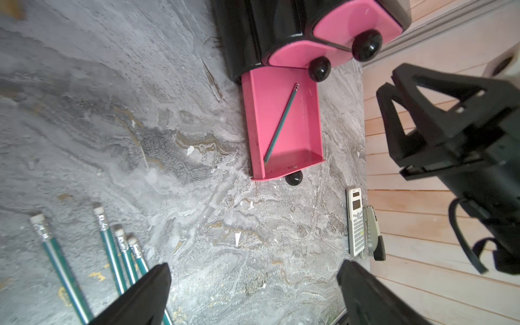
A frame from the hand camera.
If the jaws kept going straight ahead, would they pass within 2 inches of the bottom pink tray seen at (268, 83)? Answer yes or no.
No.
What forward distance along the approach axis separates the fingertips from the bottom pink tray, in inches?
~9.9 inches.
